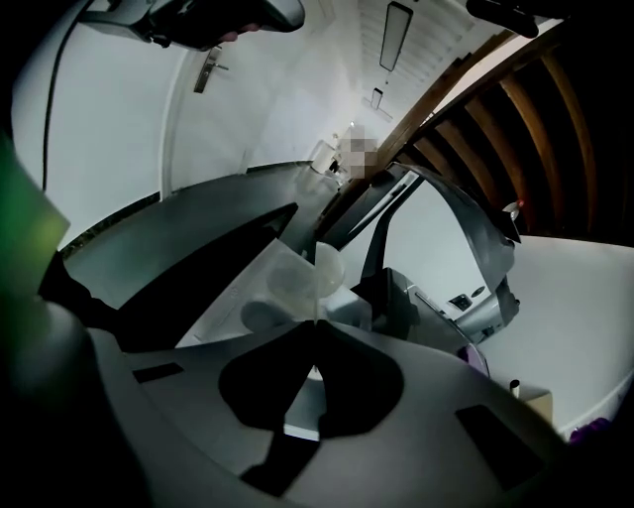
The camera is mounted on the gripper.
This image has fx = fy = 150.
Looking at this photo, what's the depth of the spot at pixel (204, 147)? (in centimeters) It's about 92.8 centimeters away.
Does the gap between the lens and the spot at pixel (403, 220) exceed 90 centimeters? No.
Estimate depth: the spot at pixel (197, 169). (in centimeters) The camera is 102.3 centimeters from the spot at pixel (197, 169).
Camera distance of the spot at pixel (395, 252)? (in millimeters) The camera is 410 millimeters from the spot at pixel (395, 252).
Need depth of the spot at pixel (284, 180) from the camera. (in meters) Roughly 2.231 meters from the viewpoint.
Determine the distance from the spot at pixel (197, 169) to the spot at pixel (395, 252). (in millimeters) The distance is about 1590 millimeters.
